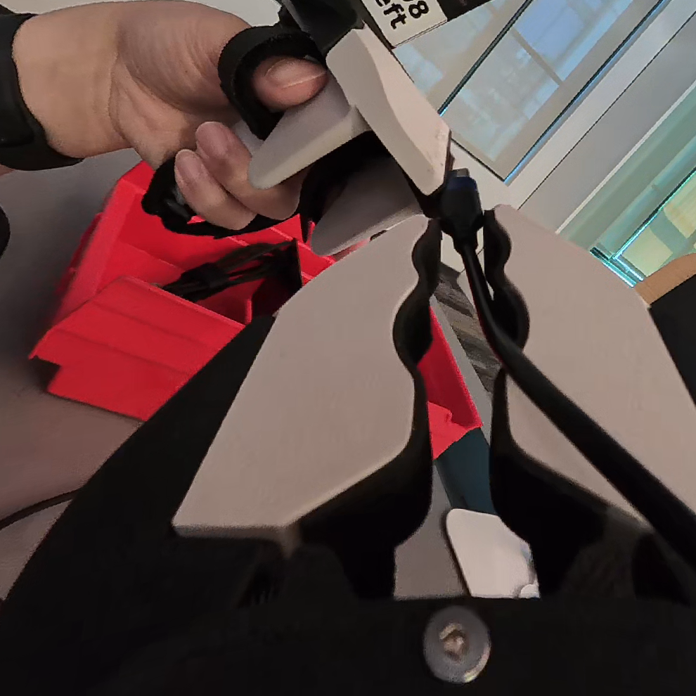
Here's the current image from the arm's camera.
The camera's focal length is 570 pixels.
1. How far does the camera sit from the surface at (471, 58)? Roughly is fine. Don't use digits.
two hundred ninety-four centimetres
2. How far does the camera sit from the surface at (200, 464)? Roughly is fine. Don't use digits.
eight centimetres
3. How far does the camera sit from the surface at (355, 69)? Roughly is fine. Don't use digits.
fifteen centimetres
4. How far does the camera sit from the surface at (27, 112)? Roughly is fine. Don't use digits.
twenty-five centimetres
5. How far does the camera sit from the surface at (337, 176)? Roughly is fine. Don't use digits.
twenty-one centimetres
6. How far does the camera sit from the surface at (627, 185)? Roughly is fine. Don't use digits.
three hundred thirty-four centimetres
7. How far apart, point to point, are the surface at (471, 58) and the surface at (27, 112)? Roughly is fine. Don't use digits.
three hundred twenty-two centimetres
